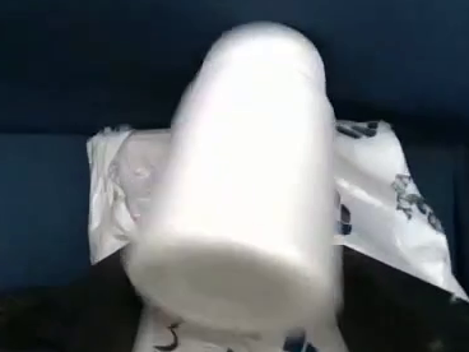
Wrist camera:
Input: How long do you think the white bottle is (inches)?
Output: 2.8 in
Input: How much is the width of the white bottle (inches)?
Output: 1.5 in
